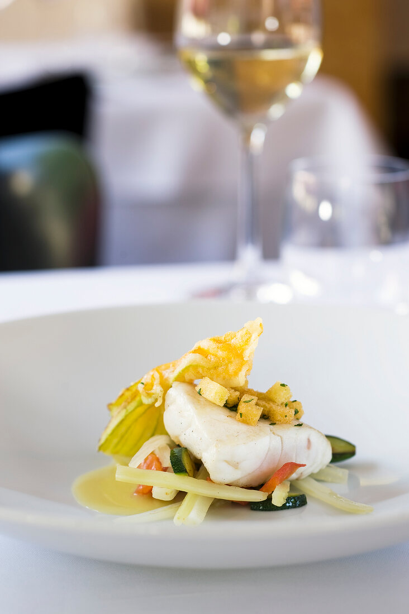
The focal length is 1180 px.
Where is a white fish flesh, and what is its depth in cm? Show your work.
Position in the image: (239, 440)
Edges: (163, 417), (324, 466)
Size in pixels = sqrt((324 - 163)**2 + (466 - 417)**2) = 168 px
Physical size ~ 6.6 cm
Distance = focal length * physical size / size in pixels = 1180 * 6.6 / 168 = 46.4 cm
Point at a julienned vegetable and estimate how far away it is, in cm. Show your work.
Position in the image: (188, 484)
Edges: (116, 472), (266, 498)
Size in pixels = sqrt((266 - 116)**2 + (498 - 472)**2) = 152 px
Physical size ~ 5.8 cm
Distance = focal length * physical size / size in pixels = 1180 * 5.8 / 152 = 45.0 cm
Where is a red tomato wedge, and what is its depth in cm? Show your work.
Position in the image: (280, 476)
Edges: (262, 491), (299, 463)
Size in pixels = sqrt((299 - 262)**2 + (491 - 463)**2) = 46 px
Physical size ~ 1.8 cm
Distance = focal length * physical size / size in pixels = 1180 * 1.8 / 46 = 46.2 cm
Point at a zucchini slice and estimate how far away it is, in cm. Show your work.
Position in the image: (286, 505)
Edges: (250, 508), (306, 499)
Size in pixels = sqrt((306 - 250)**2 + (508 - 499)**2) = 57 px
Physical size ~ 2.2 cm
Distance = focal length * physical size / size in pixels = 1180 * 2.2 / 57 = 45.5 cm
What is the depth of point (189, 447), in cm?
47.2
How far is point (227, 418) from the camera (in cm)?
46.8
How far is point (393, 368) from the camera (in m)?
0.555
